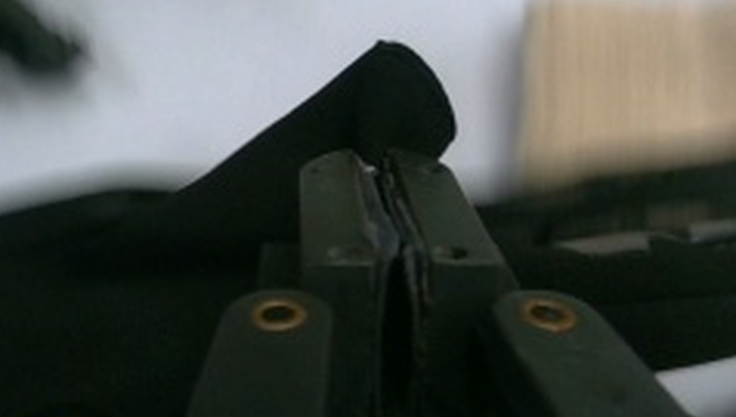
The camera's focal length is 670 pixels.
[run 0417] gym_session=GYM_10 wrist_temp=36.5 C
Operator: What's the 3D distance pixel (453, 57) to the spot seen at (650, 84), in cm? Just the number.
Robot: 6.0
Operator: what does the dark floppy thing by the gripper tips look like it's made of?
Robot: Some kind of fabric
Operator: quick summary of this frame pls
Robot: A dark two-jaw gripper is over some black cloth-like material on a white surface, with a blurry tan ribbed item at the upper right.
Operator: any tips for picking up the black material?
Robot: Pinch a raised fold and lift gently
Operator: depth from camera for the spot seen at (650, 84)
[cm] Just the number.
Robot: 19.6
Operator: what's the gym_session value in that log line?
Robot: GYM_10
